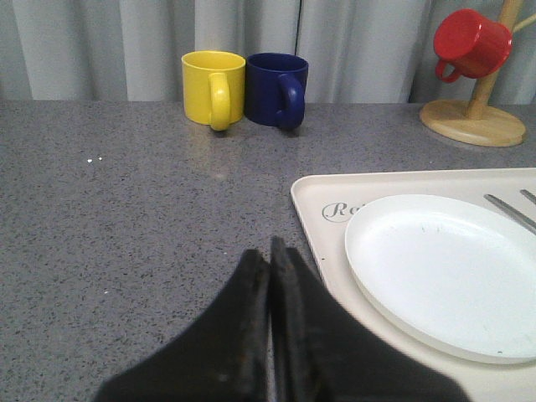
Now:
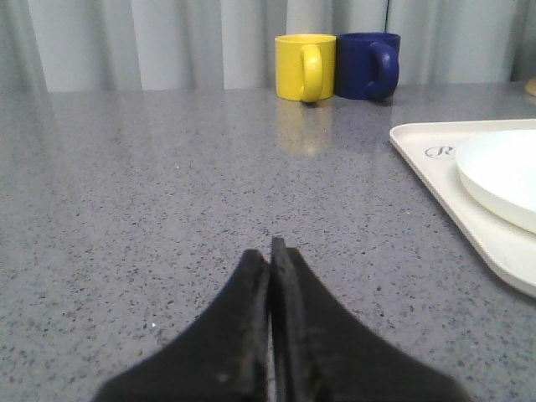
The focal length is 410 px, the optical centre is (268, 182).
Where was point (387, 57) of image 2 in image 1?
[293, 92]
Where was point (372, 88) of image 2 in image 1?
[280, 117]
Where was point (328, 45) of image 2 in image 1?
[237, 71]
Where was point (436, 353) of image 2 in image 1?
out of view
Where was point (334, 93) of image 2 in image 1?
[244, 115]
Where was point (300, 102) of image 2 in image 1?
[208, 127]
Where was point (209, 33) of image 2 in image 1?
[109, 39]
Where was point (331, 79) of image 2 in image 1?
[240, 103]
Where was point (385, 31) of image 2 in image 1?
[295, 50]
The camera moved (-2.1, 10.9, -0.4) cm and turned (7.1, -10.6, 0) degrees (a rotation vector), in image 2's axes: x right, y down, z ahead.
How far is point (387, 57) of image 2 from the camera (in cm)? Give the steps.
In image 1: (293, 92)
Lens distortion: small
With the camera's turn undone = (293, 92) rotated by (-7.1, 10.6, 0) degrees = (370, 142)
Disparity in y = 142 - 57 = 85 px
Pixels from centre = 142 - 182 = -40 px
Depth = (focal length * move down - pixels from centre * move ahead) / disparity = (410 * 10.9 - (-40) * (-0.4)) / 85 = (4469 - 16) / 85 = 4453 / 85 = 52.4 cm
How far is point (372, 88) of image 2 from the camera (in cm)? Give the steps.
In image 1: (280, 117)
Lens distortion: small
With the camera's turn undone = (280, 117) rotated by (-7.1, 10.6, 0) degrees = (357, 168)
Disparity in y = 168 - 88 = 80 px
Pixels from centre = 168 - 182 = -14 px
Depth = (focal length * move down - pixels from centre * move ahead) / disparity = (410 * 10.9 - (-14) * (-0.4)) / 80 = (4469 - 5.6) / 80 = 4463.4 / 80 = 55.8 cm
